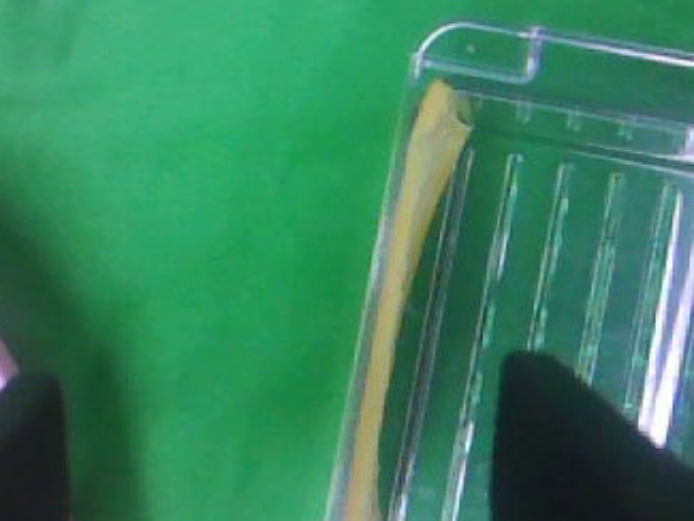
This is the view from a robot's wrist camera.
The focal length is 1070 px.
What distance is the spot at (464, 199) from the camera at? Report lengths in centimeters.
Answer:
About 23.3 cm.
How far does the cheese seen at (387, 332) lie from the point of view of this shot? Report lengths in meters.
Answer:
About 0.230 m.
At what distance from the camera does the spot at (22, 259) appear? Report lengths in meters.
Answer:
About 0.231 m.
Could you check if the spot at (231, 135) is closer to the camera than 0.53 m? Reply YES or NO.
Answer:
YES.
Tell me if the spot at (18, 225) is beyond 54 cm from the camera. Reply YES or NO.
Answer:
NO.
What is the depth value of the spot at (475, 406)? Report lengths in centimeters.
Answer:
About 23.7 cm.
